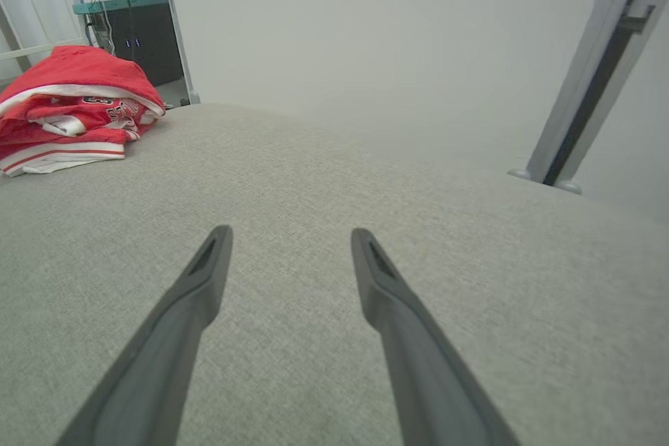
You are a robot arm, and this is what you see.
Q1. The garment: how long in centimeters? Roughly is fine.
A1. close to 20 cm

Q2. I need the width of the garment. Answer in centimeters. Roughly is fine.
A2. My estimate is 13 cm.

